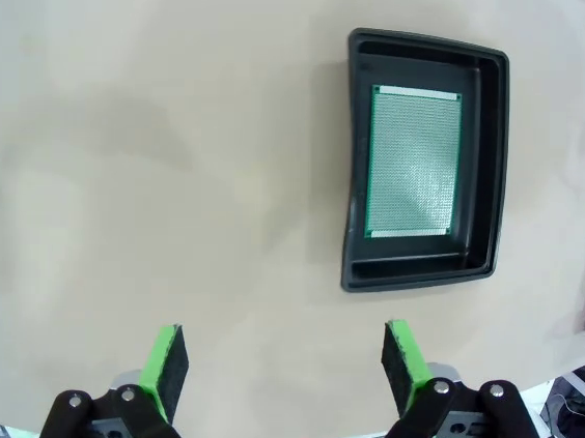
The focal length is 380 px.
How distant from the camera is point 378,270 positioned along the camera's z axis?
29.0cm

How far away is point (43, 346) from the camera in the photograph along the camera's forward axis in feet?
0.952

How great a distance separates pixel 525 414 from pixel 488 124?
25.6 centimetres

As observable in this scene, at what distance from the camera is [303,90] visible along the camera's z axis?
0.869 feet

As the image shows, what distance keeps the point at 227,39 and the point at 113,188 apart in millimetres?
141

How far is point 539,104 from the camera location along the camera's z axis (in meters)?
0.291

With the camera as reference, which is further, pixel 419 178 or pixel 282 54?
pixel 419 178

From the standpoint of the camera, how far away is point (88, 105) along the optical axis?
245 millimetres

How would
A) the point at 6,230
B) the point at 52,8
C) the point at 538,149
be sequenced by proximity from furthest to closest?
the point at 538,149 > the point at 6,230 > the point at 52,8

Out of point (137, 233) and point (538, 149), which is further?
point (538, 149)

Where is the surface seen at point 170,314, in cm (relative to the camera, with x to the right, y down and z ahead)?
(-10.2, 8.0, 29.7)

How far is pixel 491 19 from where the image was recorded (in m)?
0.265

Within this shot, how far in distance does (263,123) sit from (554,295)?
0.371 meters

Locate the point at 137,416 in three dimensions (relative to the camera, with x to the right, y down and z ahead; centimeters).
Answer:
(-4.3, 5.5, 8.8)

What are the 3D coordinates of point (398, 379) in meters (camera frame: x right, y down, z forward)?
(0.037, 0.055, 0.118)

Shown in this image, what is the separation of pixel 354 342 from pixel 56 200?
285 millimetres

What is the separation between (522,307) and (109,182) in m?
0.418

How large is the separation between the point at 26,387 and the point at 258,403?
25.4 centimetres

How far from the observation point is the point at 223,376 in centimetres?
31.9

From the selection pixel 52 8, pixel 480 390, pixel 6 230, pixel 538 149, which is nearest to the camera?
pixel 480 390

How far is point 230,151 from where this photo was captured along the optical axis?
10.62 inches

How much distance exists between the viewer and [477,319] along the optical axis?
1.121ft
